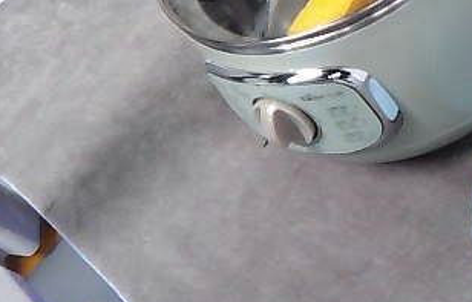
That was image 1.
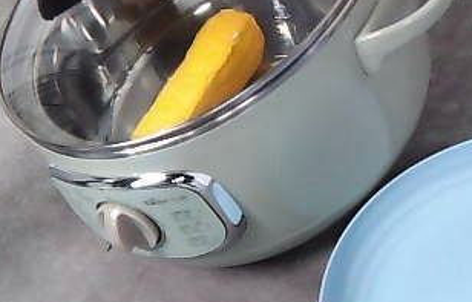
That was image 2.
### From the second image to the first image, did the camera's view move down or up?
Down

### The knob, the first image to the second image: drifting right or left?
Left

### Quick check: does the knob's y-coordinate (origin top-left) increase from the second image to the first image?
No

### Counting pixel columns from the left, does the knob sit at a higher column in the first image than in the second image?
Yes

